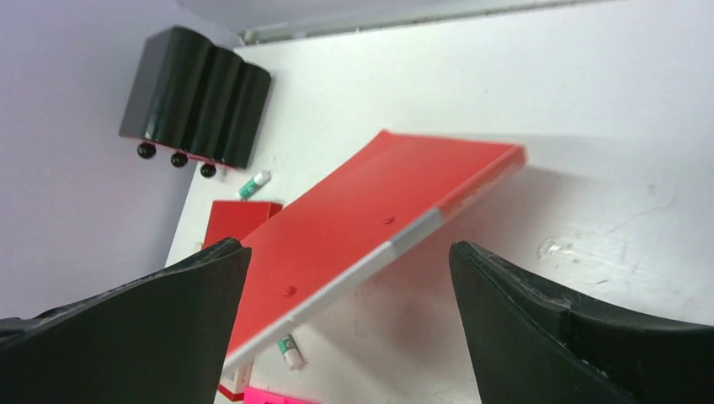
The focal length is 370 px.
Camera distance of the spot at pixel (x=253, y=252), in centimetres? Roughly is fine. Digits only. 34
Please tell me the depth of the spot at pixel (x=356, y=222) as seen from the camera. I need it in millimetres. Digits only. 296
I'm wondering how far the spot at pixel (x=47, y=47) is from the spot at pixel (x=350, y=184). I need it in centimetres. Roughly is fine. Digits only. 67
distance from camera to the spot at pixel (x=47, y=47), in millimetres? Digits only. 655
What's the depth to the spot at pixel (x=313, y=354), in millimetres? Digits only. 483
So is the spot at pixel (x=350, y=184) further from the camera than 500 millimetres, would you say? Nope
